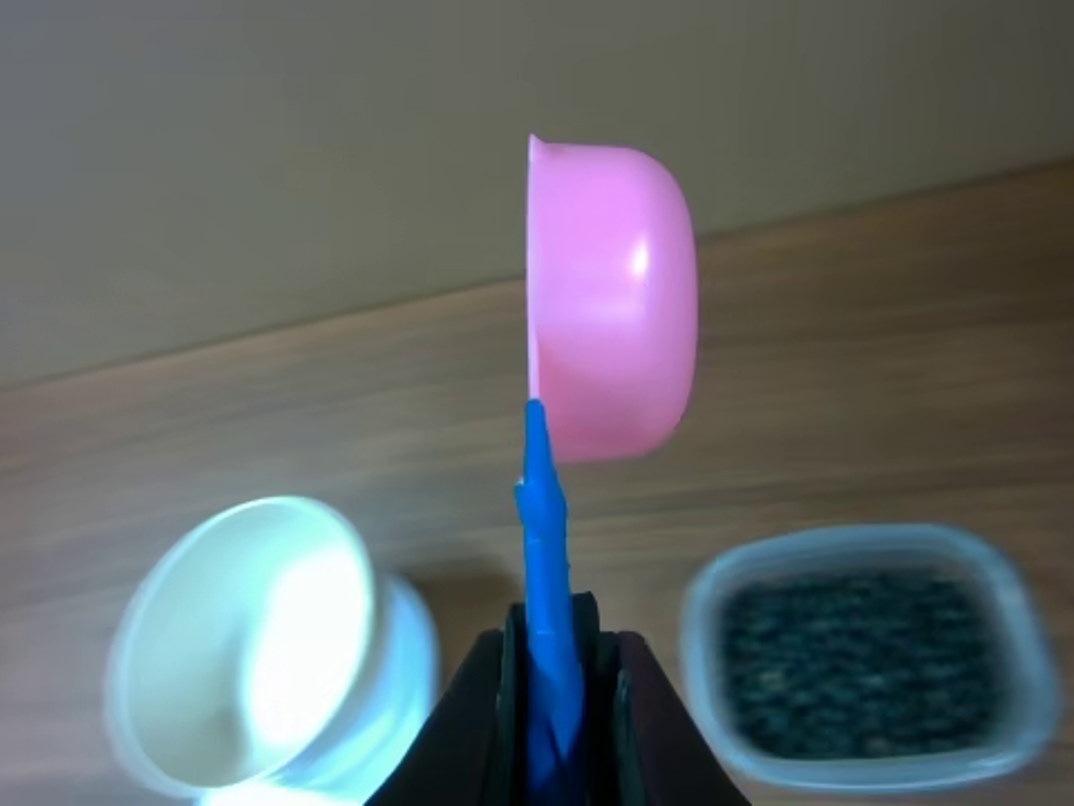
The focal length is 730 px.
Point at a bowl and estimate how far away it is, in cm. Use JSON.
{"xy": [898, 547], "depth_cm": 37.5}
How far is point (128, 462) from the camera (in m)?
0.663
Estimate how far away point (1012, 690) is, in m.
0.336
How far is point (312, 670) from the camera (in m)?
0.459
